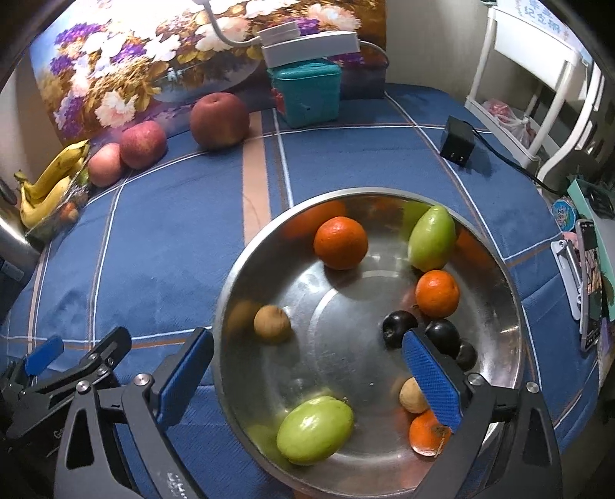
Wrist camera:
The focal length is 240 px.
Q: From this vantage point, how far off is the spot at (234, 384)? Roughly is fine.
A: Approximately 5 inches.
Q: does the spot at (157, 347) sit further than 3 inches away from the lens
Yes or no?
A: Yes.
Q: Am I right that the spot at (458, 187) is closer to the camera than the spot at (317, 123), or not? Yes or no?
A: Yes.
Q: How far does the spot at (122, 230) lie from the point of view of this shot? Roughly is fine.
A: Approximately 9 inches.
